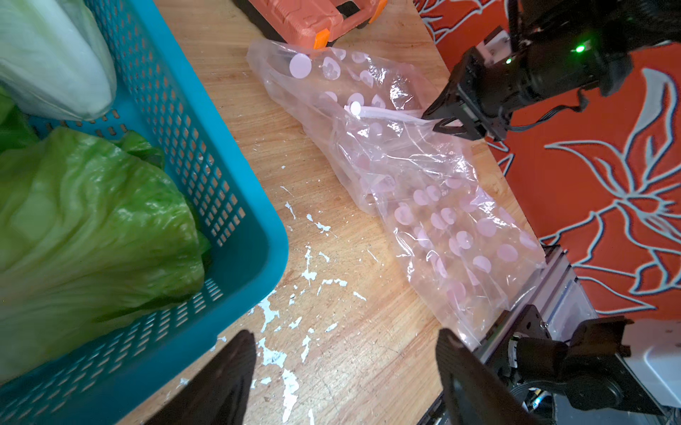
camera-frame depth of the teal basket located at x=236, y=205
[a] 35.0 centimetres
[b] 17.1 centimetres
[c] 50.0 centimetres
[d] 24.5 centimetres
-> b
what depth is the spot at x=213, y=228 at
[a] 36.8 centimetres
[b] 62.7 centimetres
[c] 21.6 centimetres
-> c
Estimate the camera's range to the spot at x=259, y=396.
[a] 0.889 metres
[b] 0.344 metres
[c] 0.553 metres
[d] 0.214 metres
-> d
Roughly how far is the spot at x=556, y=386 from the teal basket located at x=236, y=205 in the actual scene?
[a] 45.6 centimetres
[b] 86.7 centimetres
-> a
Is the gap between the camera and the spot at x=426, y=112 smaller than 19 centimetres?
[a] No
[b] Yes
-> a
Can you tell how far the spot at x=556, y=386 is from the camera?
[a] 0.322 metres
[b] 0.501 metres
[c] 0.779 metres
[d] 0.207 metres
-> a
